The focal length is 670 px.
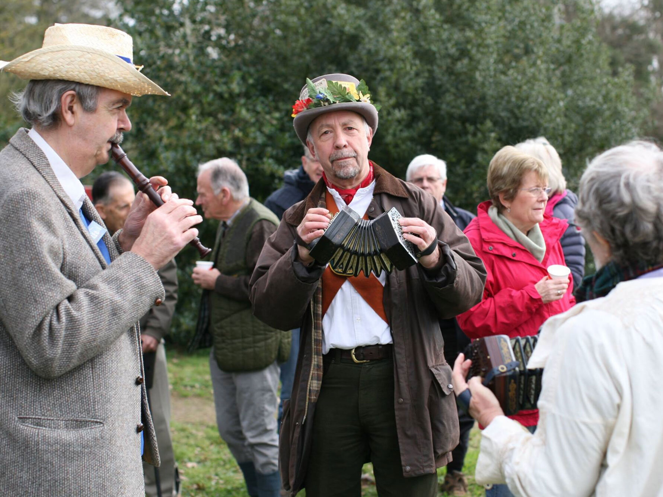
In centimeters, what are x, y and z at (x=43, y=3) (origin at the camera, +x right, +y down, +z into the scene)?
(-646, -550, 1508)

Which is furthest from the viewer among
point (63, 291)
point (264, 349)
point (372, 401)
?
point (264, 349)

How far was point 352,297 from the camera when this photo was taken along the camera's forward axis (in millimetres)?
3121

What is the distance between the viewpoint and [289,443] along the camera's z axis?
10.4 feet

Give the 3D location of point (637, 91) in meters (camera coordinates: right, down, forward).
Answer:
(6.65, -3.42, 14.68)

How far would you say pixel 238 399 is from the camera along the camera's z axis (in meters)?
4.87

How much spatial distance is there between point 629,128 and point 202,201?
7.33 metres

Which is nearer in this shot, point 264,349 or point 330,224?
point 330,224

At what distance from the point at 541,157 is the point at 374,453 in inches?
109

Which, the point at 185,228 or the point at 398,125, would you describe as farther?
the point at 398,125

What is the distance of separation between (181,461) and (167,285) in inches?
75.1

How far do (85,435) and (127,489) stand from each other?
0.95ft

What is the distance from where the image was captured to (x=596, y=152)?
975 centimetres

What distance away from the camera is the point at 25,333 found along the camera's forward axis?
2064mm

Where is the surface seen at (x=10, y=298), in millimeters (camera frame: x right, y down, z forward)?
(-996, 156, 2083)

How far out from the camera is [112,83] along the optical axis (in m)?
2.42

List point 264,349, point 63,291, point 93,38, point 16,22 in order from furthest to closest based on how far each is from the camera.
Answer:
point 16,22 > point 264,349 > point 93,38 > point 63,291

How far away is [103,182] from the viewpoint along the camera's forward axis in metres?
4.87

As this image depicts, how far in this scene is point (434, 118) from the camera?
951 cm

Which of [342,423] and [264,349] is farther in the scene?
[264,349]

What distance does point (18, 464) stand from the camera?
2138 mm

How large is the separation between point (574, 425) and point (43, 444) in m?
1.61

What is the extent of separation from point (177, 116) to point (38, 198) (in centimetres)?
779
